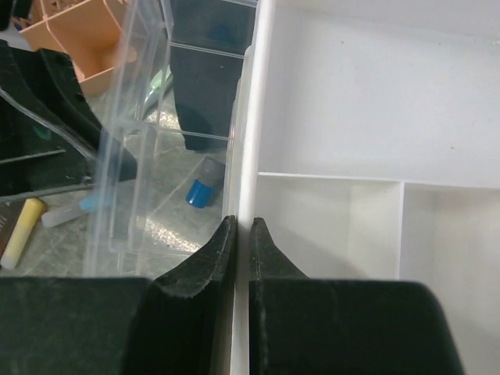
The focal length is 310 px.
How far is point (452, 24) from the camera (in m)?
0.162
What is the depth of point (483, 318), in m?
0.172
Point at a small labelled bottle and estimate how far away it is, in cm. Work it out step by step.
Location: (212, 169)
Opposite edges: (194, 206), (217, 161)
Size in pixels = √((217 - 194)² + (206 - 161)²) = 51 px
True size ≈ 6.6 cm
Depth = focal length × true size / size in pixels = 310 × 6.6 / 51 = 40.1 cm
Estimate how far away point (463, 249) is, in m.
0.170
